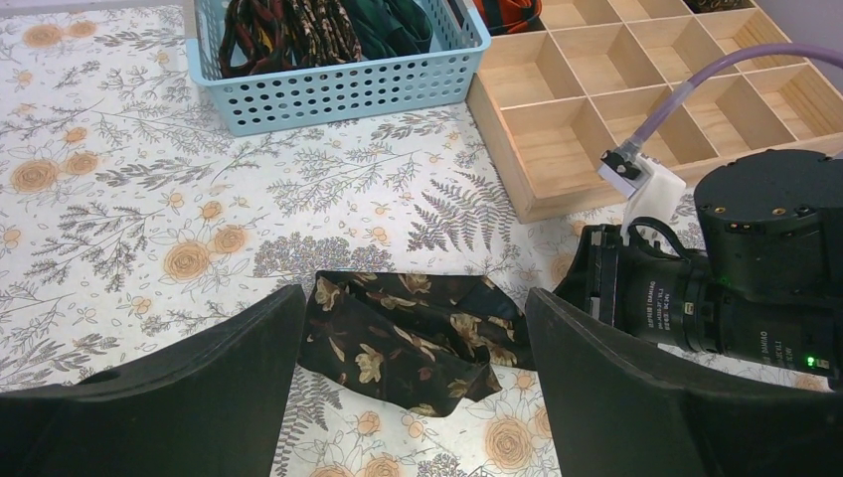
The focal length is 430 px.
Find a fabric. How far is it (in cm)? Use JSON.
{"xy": [408, 332], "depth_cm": 33.4}
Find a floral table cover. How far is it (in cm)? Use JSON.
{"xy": [168, 218], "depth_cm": 40.7}
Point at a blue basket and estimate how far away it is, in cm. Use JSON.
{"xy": [276, 101], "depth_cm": 42.4}
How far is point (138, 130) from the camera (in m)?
0.45
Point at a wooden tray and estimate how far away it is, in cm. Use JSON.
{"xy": [575, 79], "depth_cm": 48.3}
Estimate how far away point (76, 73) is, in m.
0.47
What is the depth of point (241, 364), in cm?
9.8
